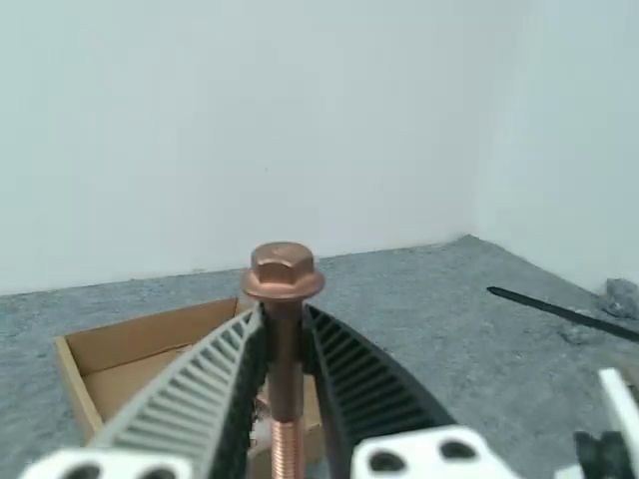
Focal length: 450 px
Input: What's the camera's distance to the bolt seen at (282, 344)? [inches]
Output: 4.7 in
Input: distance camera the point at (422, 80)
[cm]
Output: 62.7 cm
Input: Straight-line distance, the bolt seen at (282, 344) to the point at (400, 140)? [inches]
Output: 22.7 in
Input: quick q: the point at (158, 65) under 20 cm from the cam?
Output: nope
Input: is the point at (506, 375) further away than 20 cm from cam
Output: yep
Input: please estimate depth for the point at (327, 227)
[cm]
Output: 65.5 cm
